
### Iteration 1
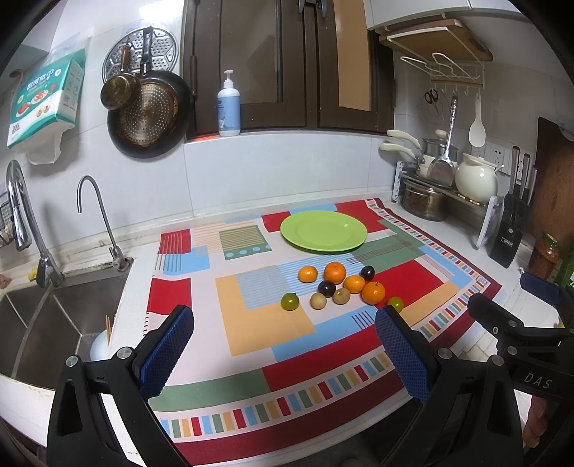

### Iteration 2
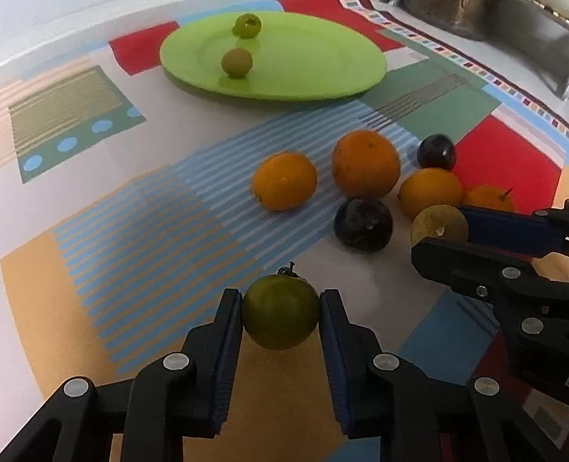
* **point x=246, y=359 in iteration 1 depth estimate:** 0.265m
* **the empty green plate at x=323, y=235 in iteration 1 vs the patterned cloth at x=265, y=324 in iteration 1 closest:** The patterned cloth
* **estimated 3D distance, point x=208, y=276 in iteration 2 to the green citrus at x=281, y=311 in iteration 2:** 0.064m
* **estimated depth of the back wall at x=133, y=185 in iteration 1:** 0.472m
